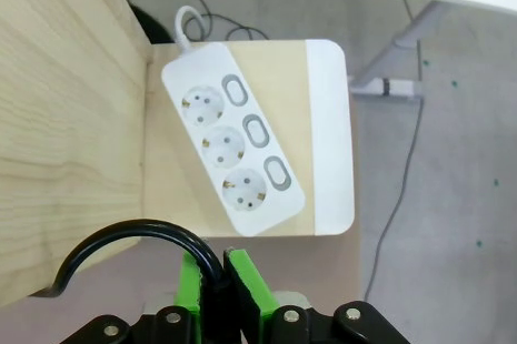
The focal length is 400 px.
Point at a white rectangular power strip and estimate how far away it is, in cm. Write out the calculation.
Pixel: (257, 186)
Edge pixels: (189, 51), (276, 224)
Span in the image = √((276 − 189)² + (224 − 51)²) = 194 px
Real span ≈ 17.3 cm
Depth = focal length × real span / span in the image = 400 × 17.3 / 194 = 35.7 cm
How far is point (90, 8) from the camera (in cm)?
22.5
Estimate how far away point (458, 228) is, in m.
1.25
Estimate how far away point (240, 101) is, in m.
0.35
